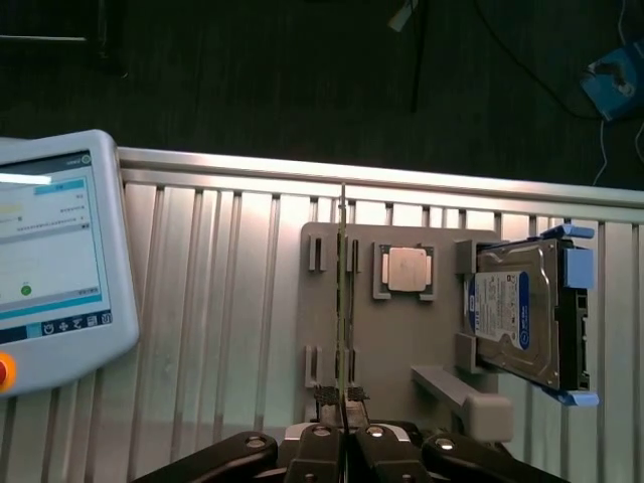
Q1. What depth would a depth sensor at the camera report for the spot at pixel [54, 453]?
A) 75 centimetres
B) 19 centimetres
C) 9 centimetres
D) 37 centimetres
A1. D

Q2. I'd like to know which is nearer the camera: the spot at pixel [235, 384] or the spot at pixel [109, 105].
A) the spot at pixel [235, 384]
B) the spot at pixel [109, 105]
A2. A

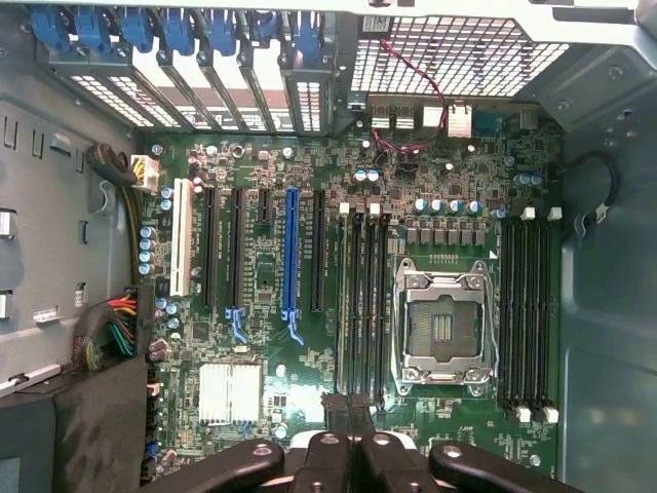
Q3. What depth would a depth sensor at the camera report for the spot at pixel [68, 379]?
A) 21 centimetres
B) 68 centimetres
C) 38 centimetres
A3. A

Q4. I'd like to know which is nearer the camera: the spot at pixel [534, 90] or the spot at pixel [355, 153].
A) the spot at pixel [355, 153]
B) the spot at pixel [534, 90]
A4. B

